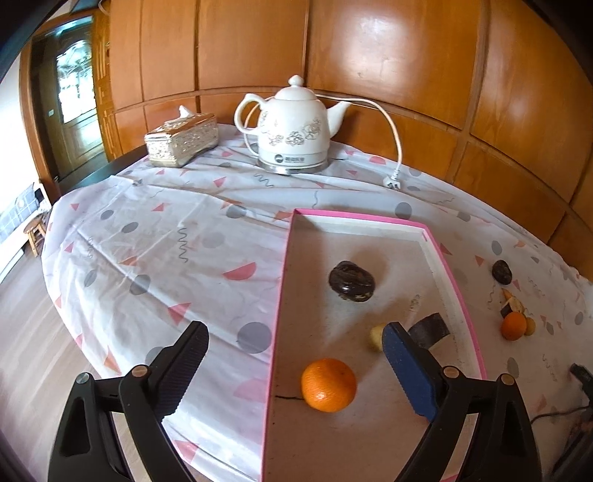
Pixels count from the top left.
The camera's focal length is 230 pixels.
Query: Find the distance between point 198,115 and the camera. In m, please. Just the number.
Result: 0.466
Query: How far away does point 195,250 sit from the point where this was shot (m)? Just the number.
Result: 0.266
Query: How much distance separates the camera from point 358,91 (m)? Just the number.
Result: 0.391
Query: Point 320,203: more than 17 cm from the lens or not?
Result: Yep.
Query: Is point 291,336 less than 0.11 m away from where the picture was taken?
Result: Nope.
